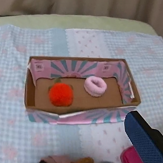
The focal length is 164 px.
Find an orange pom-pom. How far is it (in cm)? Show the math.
Location: (61, 95)
Opposite edges: (48, 94), (73, 94)
Size in the image = 73 - 48 = 25 px
Physical size ~ 7.3 cm
Depth = focal length * physical size / size in the image = 164 * 7.3 / 25 = 47.9 cm
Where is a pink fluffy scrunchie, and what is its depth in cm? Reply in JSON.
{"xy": [94, 86], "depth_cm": 50.3}
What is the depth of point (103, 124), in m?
0.470
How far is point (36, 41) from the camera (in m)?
0.689
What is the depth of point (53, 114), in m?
0.394
